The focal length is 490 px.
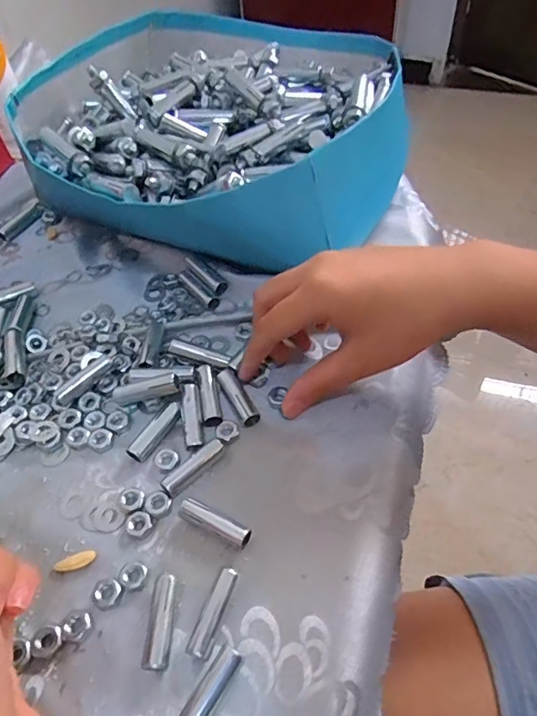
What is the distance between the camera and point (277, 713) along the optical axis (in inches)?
7.89

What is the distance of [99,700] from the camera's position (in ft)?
0.680

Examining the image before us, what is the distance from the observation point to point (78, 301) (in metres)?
0.370

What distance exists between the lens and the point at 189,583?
0.237 meters

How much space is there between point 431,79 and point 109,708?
2.853m

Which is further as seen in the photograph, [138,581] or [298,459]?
[298,459]

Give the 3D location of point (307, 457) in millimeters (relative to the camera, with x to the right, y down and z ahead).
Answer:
(22, 57, 277)

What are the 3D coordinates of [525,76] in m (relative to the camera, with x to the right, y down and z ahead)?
(1.152, -1.252, 2.241)

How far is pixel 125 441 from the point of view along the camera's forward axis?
0.956ft

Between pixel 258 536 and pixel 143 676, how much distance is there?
0.261 feet

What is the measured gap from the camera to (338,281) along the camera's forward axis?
0.252m

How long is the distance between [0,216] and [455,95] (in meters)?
2.438

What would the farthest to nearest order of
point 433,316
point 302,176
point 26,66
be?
point 26,66 > point 302,176 > point 433,316

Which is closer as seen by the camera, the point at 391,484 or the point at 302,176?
the point at 391,484

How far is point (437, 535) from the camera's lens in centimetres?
98.7

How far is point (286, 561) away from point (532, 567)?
90.9 centimetres

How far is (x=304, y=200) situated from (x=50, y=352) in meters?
0.195

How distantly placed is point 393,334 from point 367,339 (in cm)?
1.4

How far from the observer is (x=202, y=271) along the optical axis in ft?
1.193

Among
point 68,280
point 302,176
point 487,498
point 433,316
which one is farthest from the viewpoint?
point 487,498

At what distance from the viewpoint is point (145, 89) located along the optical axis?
1.262ft

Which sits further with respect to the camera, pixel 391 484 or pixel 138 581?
pixel 391 484

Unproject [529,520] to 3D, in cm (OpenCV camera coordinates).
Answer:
(54.2, 33.8, 99.4)
